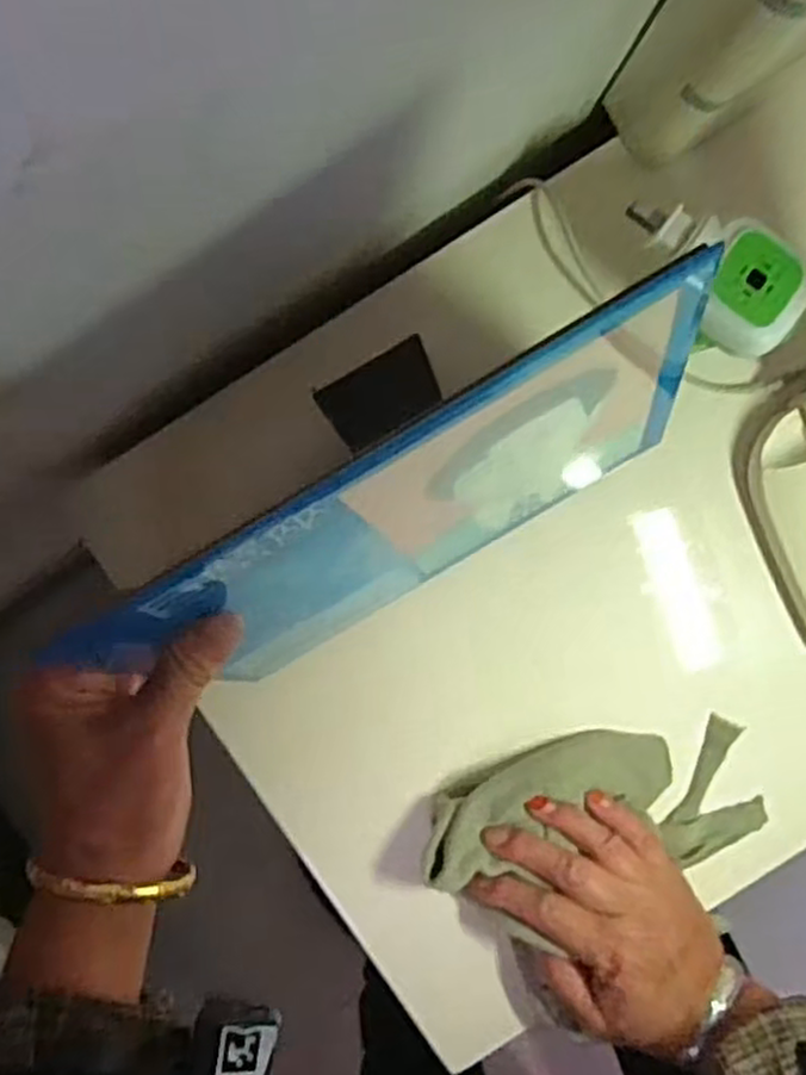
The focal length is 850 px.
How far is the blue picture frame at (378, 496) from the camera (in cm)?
34.7
